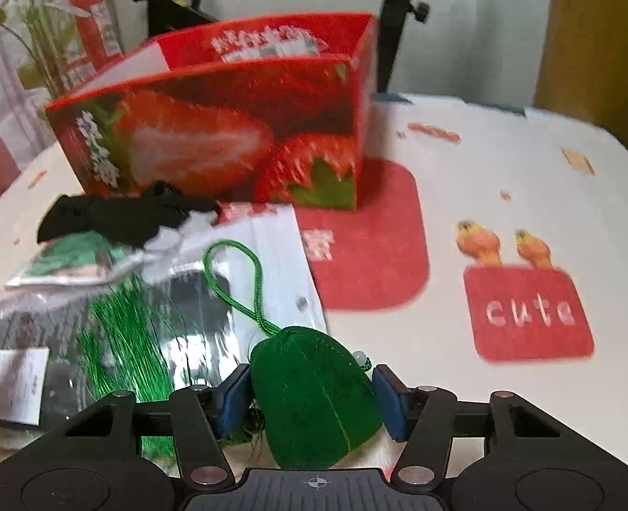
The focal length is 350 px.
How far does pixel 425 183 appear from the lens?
0.309 m

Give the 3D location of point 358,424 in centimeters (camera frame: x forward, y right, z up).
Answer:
(12.3, 1.7, -6.4)

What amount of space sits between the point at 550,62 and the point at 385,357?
558mm

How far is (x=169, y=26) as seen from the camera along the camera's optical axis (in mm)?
726

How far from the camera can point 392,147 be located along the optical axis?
35.5 cm

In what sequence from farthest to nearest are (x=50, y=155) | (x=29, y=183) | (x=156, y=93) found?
1. (x=50, y=155)
2. (x=29, y=183)
3. (x=156, y=93)

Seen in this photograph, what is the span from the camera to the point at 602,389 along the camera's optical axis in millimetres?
158

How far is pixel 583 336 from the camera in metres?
0.186

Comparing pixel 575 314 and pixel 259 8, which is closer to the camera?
pixel 575 314

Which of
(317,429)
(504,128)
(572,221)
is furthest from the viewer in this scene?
(504,128)

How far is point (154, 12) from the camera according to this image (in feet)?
2.247

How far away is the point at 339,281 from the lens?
0.242 meters

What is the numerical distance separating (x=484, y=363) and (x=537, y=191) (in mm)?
205

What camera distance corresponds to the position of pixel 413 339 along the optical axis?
8.06 inches

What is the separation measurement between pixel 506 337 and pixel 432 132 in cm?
26.5

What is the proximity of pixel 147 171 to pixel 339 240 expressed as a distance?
192 millimetres

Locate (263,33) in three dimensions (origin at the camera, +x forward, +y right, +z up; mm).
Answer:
(383, -64, 287)

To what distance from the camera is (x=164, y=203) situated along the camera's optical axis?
29.2cm

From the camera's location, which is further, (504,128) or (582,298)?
(504,128)

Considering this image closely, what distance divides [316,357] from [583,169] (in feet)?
1.316

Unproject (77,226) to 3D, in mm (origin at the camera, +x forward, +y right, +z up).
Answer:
(281, -226, 33)

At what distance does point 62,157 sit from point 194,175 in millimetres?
372

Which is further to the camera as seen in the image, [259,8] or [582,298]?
[259,8]
